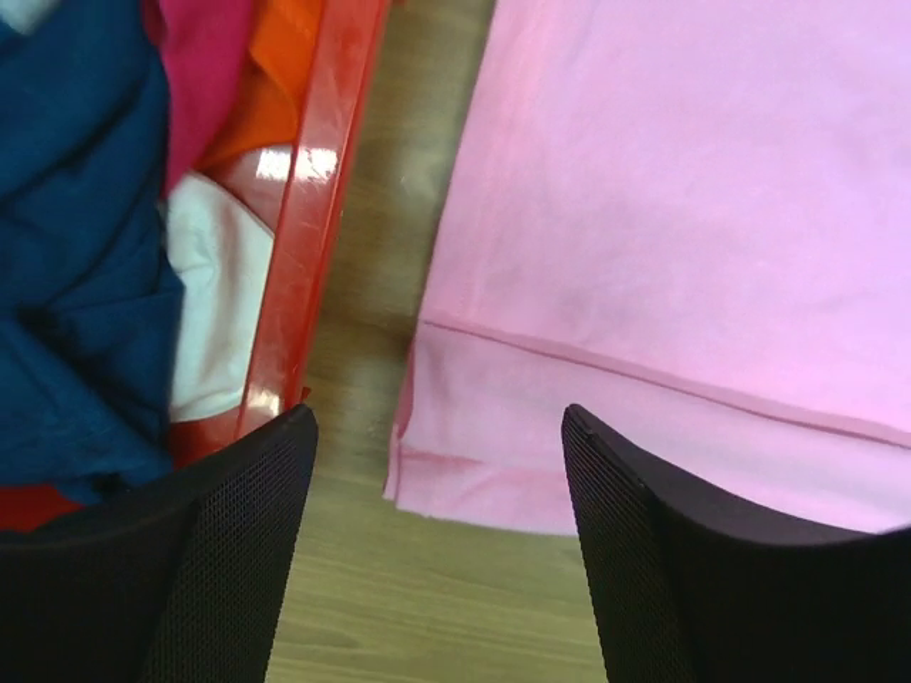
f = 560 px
Q: Please report the distance between the fingertips and the pink cloth near column 672, row 252. Roughly is fine. Tell me briefly.
A: Something like 13 cm.
